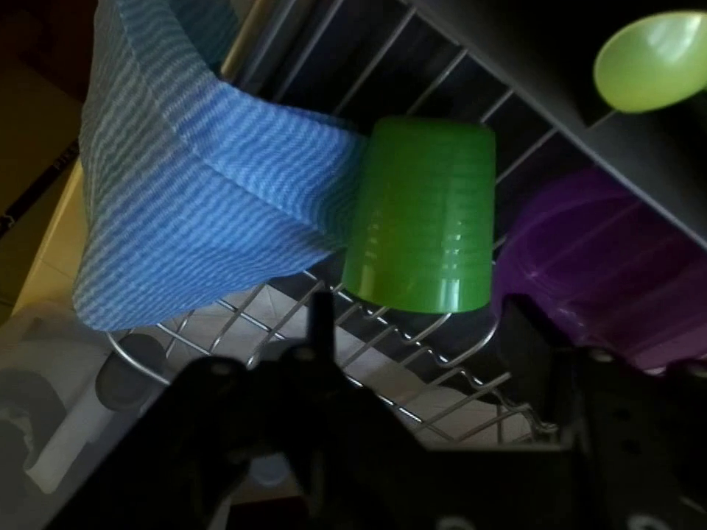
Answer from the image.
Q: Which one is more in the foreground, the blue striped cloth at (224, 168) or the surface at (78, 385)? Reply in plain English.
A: The blue striped cloth at (224, 168), I think.
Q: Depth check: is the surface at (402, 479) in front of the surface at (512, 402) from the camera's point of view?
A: yes
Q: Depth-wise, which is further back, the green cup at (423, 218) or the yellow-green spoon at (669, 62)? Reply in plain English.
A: The green cup, it's more distant.
